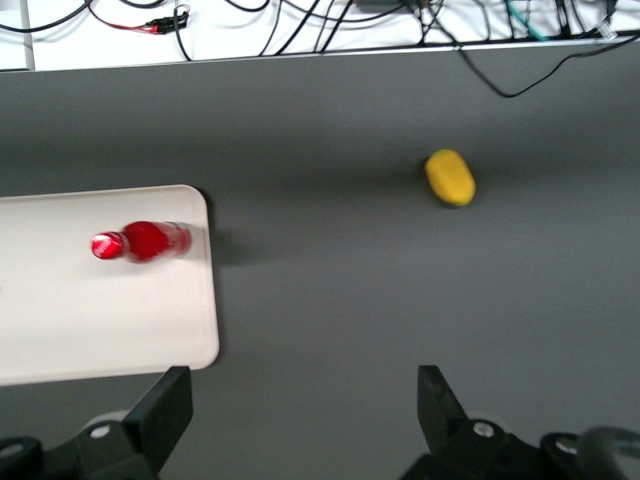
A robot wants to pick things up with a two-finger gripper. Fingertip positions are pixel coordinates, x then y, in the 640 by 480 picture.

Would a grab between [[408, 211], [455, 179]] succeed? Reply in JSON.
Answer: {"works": false, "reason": "finger_hits_object"}

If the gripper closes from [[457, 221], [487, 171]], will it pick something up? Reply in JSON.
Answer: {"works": false, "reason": "slips"}

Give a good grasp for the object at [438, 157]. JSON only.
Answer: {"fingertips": [[429, 203], [461, 153]]}

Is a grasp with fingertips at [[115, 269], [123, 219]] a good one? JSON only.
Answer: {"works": true}

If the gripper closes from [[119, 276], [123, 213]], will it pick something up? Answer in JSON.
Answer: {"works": true}

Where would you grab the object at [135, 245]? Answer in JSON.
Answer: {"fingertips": [[126, 221], [131, 267]]}

